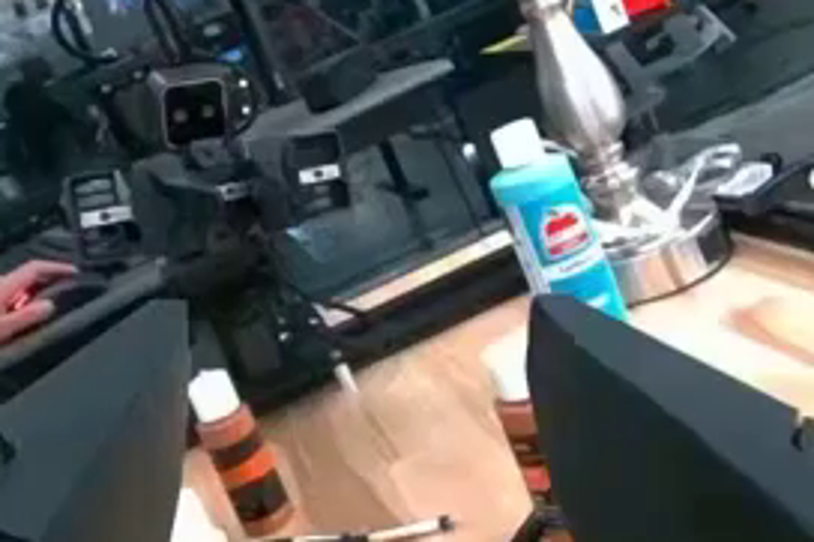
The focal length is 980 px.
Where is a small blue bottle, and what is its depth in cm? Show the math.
Pixel: (540, 196)
Opposite edges: (515, 241), (587, 212)
Span in pixels = sqrt((587 - 515)^2 + (241 - 212)^2) = 78 px
True span ≈ 4.6 cm
Distance from the camera = focal length * true span / span in pixels = 980 * 4.6 / 78 = 57.8 cm
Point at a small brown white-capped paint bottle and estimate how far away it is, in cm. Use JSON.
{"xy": [225, 423], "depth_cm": 57.3}
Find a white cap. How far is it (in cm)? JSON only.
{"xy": [519, 139], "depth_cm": 61.5}
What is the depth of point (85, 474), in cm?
6.7
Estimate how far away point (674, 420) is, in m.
0.075
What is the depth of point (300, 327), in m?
0.793
